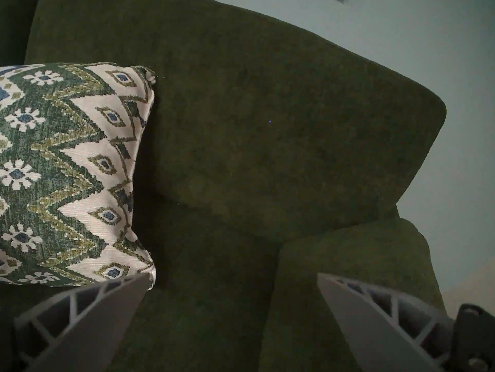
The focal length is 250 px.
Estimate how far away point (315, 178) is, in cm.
50.2
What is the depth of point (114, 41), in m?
0.470
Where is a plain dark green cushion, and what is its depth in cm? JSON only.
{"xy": [278, 132], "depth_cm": 48.3}
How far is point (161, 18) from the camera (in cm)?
45.1
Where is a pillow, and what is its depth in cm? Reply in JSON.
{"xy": [38, 145], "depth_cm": 30.7}
